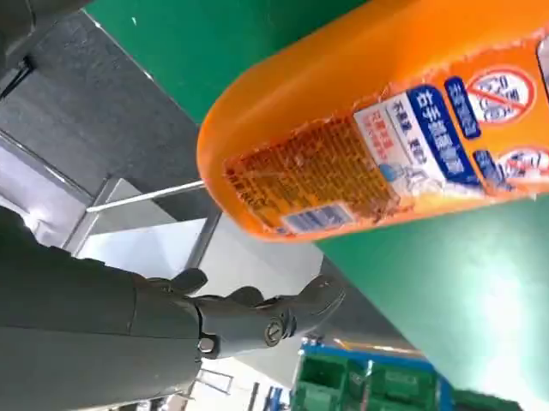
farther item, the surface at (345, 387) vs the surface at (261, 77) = surface at (345, 387)
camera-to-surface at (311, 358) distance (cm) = 248
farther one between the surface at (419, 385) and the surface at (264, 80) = surface at (419, 385)
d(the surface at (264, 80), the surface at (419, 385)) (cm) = 235
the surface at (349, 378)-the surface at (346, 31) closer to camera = surface at (346, 31)
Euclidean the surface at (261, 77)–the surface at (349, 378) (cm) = 254
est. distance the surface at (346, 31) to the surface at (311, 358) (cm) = 261
